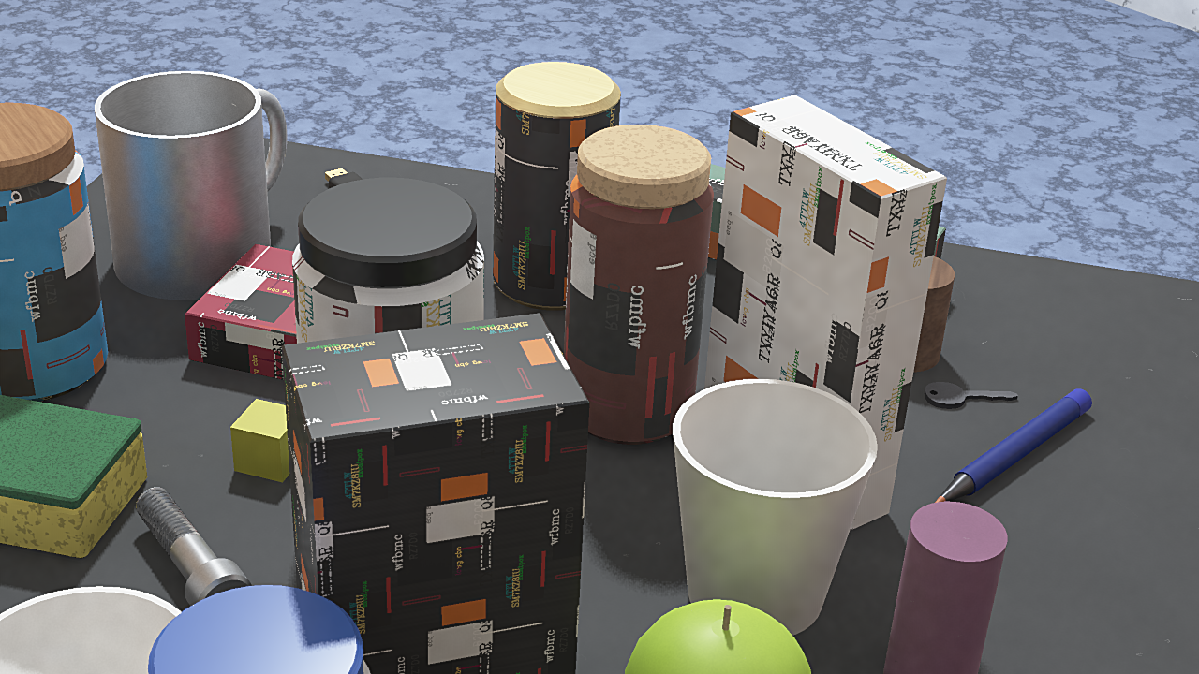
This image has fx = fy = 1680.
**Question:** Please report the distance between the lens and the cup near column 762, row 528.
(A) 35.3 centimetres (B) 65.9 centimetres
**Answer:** B

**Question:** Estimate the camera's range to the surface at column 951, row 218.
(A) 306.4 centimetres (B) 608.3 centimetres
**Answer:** A

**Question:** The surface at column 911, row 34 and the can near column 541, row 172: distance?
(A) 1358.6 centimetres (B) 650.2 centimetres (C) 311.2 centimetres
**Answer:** C

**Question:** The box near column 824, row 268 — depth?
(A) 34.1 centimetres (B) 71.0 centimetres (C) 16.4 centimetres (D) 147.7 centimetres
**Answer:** B

